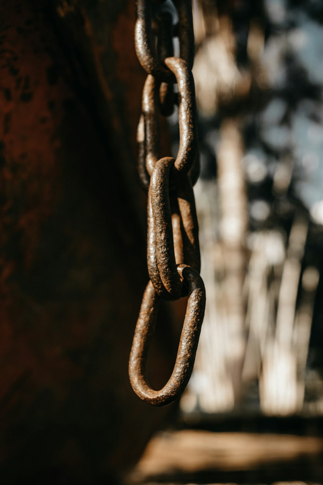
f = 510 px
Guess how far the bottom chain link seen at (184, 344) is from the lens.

roughly 20.3 cm

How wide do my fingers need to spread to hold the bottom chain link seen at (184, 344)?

roughly 2.6 cm

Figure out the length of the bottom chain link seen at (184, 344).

roughly 5.8 cm

